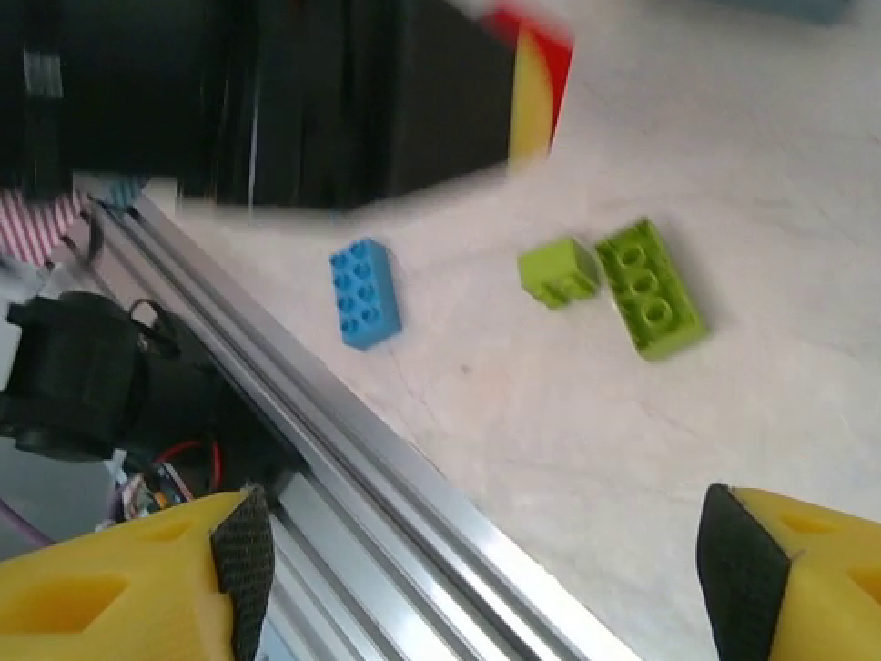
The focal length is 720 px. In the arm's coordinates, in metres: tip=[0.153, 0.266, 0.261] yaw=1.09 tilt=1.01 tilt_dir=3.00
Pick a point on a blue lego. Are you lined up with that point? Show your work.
Blue lego: at (361, 268)
Going straight down, the gripper lands at: (779, 585)
Offset right in the image ≈ -0.208 m
Offset up in the image ≈ 0.184 m
Image right, in the arm's axes = (cos(yaw), sin(yaw)) = (cos(1.09), sin(1.09)) = (0.462, 0.887)
Image up, in the arm's axes = (-sin(yaw), cos(yaw)) = (-0.887, 0.462)
Move = offset right · image right + offset up · image up = -0.208 · (0.462, 0.887) + 0.184 · (-0.887, 0.462) = (-0.259, -0.099) m
Target = tip + move = (0.153, 0.266) + (-0.259, -0.099) = (-0.106, 0.167) m
Distance to move = √((-0.259)² + (-0.099)²) = 0.277 m
Lined up (within 0.02 m)? 0.277 ≥ 0.02, so no
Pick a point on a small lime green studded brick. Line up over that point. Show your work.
Small lime green studded brick: at (559, 272)
Going straight down, the gripper lands at: (779, 585)
Offset right in the image ≈ -0.072 m
Offset up in the image ≈ 0.143 m
Image right, in the arm's axes = (cos(yaw), sin(yaw)) = (cos(1.09), sin(1.09)) = (0.462, 0.887)
Image up, in the arm's axes = (-sin(yaw), cos(yaw)) = (-0.887, 0.462)
Move = offset right · image right + offset up · image up = -0.072 · (0.462, 0.887) + 0.143 · (-0.887, 0.462) = (-0.160, 0.002) m
Target = tip + move = (0.153, 0.266) + (-0.160, 0.002) = (-0.007, 0.268) m
Distance to move = √((-0.160)² + 0.002²) = 0.160 m
Lined up already (within 0.02 m)? 0.160 ≥ 0.02, so no
